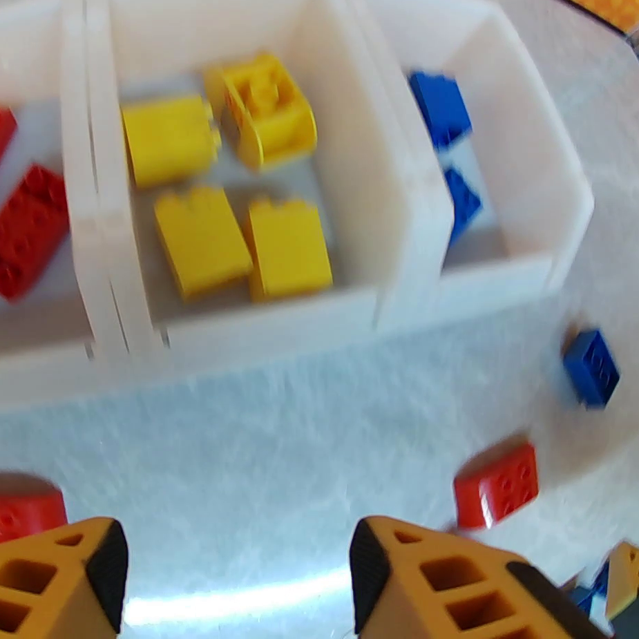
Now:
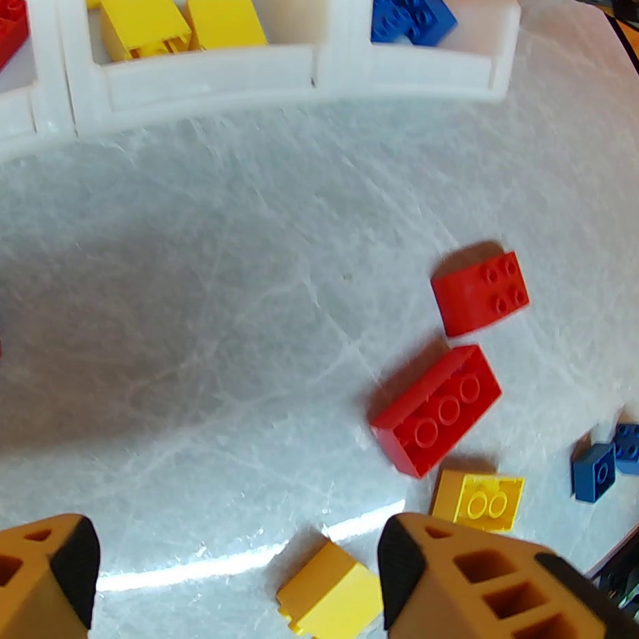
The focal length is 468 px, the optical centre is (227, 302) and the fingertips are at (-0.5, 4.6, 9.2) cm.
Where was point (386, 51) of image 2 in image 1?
[452, 282]
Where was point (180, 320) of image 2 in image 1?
[231, 531]
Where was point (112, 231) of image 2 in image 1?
[172, 455]
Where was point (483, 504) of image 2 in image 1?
out of view
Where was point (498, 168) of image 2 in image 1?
[538, 356]
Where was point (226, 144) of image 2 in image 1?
[282, 369]
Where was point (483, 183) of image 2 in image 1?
[521, 376]
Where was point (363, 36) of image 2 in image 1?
[433, 275]
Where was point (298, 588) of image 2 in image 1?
out of view
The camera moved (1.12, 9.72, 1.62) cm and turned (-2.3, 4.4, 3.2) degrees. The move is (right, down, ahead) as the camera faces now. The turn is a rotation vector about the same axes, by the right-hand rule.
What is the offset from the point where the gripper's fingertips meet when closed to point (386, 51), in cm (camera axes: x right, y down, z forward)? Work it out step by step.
Same point in image 1: (452, 282)
Lens distortion: too large to triangulate
Depth ≈ 18.5 cm
Right of the camera ≈ 7.5 cm
Down from the camera ≈ -11.9 cm
From the fingertips = (right, down, depth) - fingertips = (7.5, -11.9, 18.5) - (-0.5, 4.6, 9.2) = (8.0, -16.5, 9.3) cm
Between the fingers? no
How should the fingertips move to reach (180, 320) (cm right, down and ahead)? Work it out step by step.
Same point in image 1: (231, 531)
Lens distortion: too large to triangulate
Depth ≈ 19.7 cm
Right of the camera = (x - centre x) * depth / focal length = (180 - 227) * 19.7 / 468 = -2.0 cm
Down from the camera = (y - centre y) * depth / focal length = (320 - 302) * 19.7 / 468 = 0.8 cm
From the fingertips = (right, down, depth) - fingertips = (-2.0, 0.8, 19.7) - (-0.5, 4.6, 9.2) = (-1.5, -3.8, 10.5) cm
Between the fingers? no
